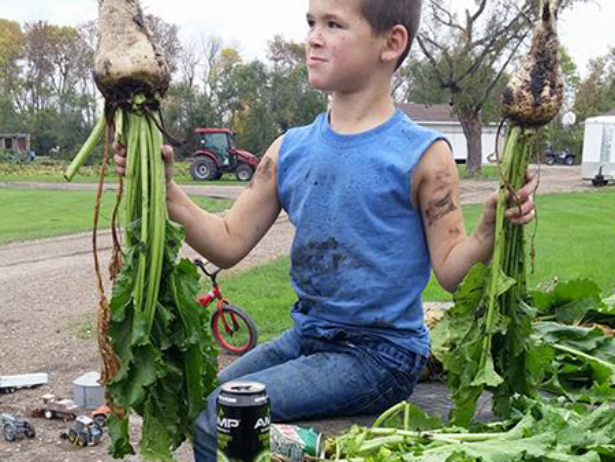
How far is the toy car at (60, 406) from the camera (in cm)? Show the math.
Endpoints: (42, 406), (79, 409)
Actual size ~ 24.6 cm
Size in the image = sqrt((79 - 42)**2 + (409 - 406)**2) = 37 px
Focal length ~ 990 px
Distance from the camera = focal length * actual size / size in the image = 990 * 24.6 / 37 = 658.2 cm
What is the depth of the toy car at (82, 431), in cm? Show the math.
Endpoints: (60, 435), (103, 435)
Actual size ~ 26.0 cm
Size in the image = 103 - 60 = 43 px
Distance from the camera = focal length * actual size / size in the image = 990 * 26.0 / 43 = 598.6 cm
